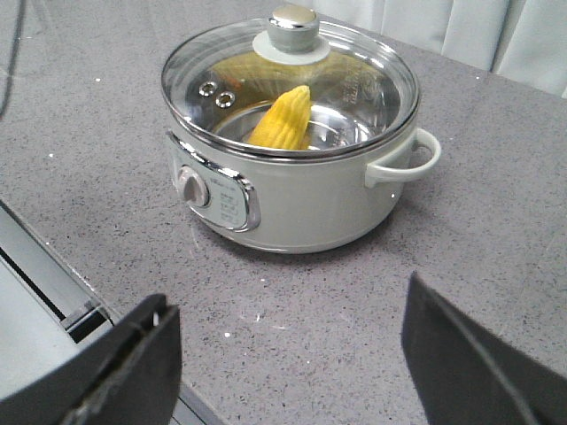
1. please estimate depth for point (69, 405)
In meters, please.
0.067 meters
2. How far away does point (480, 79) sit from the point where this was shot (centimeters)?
67.5 centimeters
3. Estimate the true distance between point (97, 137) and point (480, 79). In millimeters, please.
564 millimeters
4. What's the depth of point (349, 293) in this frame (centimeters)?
40.8 centimeters
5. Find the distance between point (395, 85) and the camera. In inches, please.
16.9 inches
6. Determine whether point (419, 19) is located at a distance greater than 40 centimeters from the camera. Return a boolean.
true
